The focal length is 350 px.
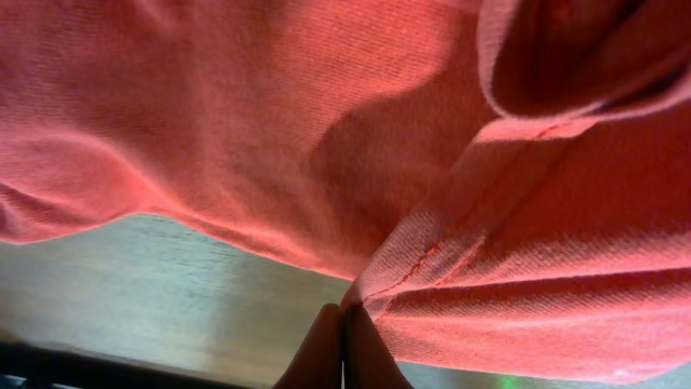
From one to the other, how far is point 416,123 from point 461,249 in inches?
1.53

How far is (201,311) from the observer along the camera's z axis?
0.592ft

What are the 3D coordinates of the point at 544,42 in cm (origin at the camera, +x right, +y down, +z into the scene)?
(4.1, -3.0, 7.0)

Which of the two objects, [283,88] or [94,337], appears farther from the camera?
[94,337]

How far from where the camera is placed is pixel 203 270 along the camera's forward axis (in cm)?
15.2

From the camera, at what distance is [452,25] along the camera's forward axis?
0.07 m

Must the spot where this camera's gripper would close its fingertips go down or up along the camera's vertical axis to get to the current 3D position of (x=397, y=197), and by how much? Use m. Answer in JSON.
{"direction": "up", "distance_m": 0.034}

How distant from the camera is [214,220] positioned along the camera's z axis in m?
0.11

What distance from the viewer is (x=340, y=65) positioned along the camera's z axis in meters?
0.08

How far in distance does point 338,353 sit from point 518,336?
0.301ft

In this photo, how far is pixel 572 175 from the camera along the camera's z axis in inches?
3.39

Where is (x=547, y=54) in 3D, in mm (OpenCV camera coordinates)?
(42, -29, 72)

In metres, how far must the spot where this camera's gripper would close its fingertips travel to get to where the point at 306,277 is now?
0.05

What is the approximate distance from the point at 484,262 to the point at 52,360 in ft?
1.14

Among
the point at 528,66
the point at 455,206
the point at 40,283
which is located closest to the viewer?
the point at 528,66

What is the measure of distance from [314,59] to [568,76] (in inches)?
2.13

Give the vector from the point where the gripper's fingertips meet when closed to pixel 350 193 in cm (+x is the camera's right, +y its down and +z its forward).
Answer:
(0.3, -3.5, 0.6)

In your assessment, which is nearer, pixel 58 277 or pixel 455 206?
pixel 455 206

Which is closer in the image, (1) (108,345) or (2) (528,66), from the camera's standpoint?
(2) (528,66)

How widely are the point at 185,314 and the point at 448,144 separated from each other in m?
0.17

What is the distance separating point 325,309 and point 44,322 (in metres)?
0.24

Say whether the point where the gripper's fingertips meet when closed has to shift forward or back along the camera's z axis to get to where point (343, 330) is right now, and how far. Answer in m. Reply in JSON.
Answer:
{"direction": "back", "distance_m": 0.017}

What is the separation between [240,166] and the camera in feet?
0.33

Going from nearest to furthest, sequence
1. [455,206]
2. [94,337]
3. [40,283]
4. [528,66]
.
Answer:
[528,66] → [455,206] → [40,283] → [94,337]

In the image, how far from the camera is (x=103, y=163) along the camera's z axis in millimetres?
103

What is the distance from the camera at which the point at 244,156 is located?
98 mm

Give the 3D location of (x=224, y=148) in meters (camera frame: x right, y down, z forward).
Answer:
(-0.033, -0.012, 0.097)
